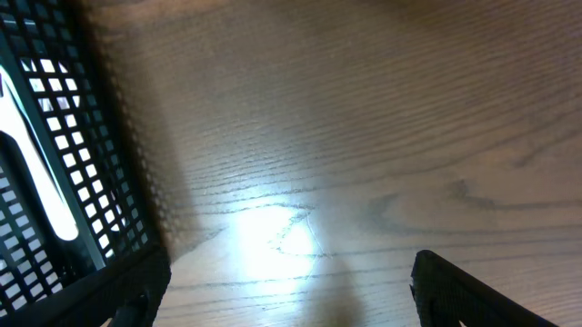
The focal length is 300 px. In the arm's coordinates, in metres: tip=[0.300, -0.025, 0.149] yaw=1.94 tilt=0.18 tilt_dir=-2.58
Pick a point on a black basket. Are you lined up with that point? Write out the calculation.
Black basket: at (57, 90)
Spot straight below the gripper: (296, 155)
Gap right in the image ~ -0.156 m
Gap up in the image ~ 0.055 m
Image right, in the arm's axes = (cos(yaw), sin(yaw)) = (cos(1.94), sin(1.94)) = (-0.361, 0.933)
Image up, in the arm's axes = (-sin(yaw), cos(yaw)) = (-0.933, -0.361)
Move = gap right * image right + gap up * image up = -0.156 * (-0.361, 0.933) + 0.055 * (-0.933, -0.361) = (0.005, -0.165) m
Target = tip + move = (0.300, -0.025) + (0.005, -0.165) = (0.305, -0.190) m
Length of the move = sqrt(0.005**2 + (-0.165)**2) = 0.165 m
Lined up (within 0.02 m)? 0.165 >= 0.02, so no
